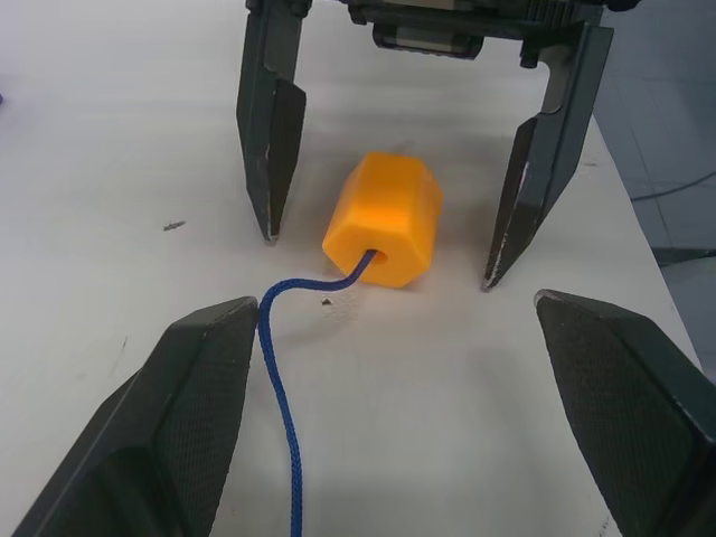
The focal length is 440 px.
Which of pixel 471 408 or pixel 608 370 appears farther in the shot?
pixel 471 408

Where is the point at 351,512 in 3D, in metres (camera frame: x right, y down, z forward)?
(-0.002, 0.057, 0.102)

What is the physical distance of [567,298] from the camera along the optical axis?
0.09 m

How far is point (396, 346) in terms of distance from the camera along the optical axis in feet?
0.42

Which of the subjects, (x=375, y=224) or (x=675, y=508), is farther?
(x=375, y=224)

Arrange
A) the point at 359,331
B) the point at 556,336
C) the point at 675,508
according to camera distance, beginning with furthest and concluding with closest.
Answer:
the point at 359,331 > the point at 556,336 > the point at 675,508

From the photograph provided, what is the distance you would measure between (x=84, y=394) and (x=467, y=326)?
0.11 metres

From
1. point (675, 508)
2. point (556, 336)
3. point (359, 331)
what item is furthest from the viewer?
point (359, 331)

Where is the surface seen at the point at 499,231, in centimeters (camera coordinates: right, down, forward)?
(4.2, -1.1, 13.0)

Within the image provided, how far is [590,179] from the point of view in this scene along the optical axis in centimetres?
16.6

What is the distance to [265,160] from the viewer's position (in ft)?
0.44

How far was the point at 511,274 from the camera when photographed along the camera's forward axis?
0.460ft

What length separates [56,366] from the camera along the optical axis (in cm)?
12.3

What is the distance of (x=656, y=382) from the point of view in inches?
2.45

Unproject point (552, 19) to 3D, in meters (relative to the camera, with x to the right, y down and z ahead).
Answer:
(0.051, -0.066, 0.115)

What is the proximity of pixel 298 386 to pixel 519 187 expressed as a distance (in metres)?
0.08

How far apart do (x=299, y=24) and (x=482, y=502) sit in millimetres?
147

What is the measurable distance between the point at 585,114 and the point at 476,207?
48mm

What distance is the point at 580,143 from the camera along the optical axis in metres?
0.12

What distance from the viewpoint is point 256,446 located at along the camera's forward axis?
0.359 ft

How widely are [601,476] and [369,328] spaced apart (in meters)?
0.07

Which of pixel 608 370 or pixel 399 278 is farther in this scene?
pixel 399 278

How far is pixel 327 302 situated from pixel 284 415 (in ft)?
0.12
